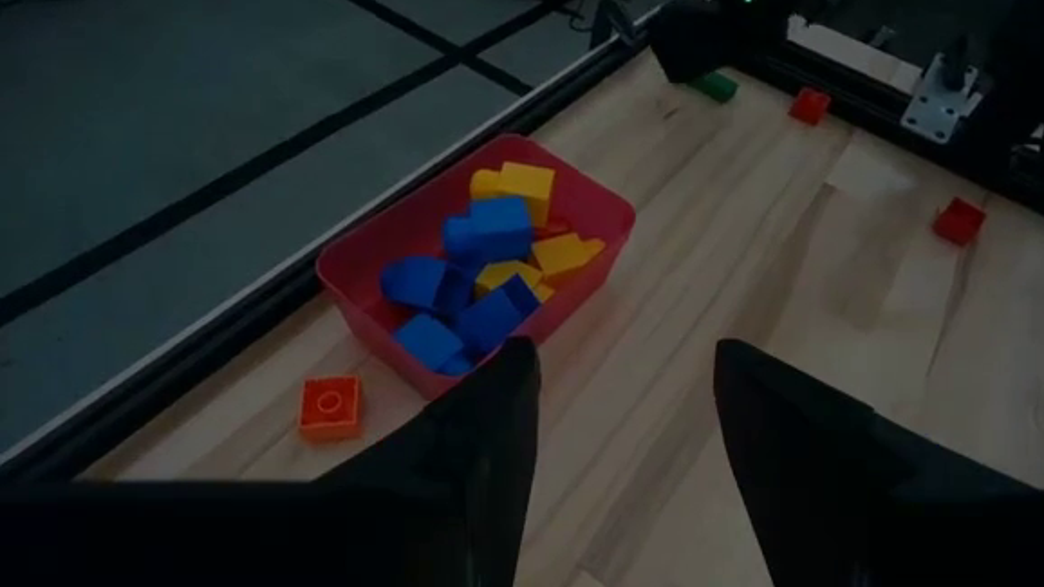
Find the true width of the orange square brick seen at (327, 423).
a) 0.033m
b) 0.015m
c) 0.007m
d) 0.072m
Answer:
a)
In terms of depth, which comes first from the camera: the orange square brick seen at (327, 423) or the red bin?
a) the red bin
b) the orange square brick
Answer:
b)
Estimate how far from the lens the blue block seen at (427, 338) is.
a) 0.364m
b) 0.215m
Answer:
a)
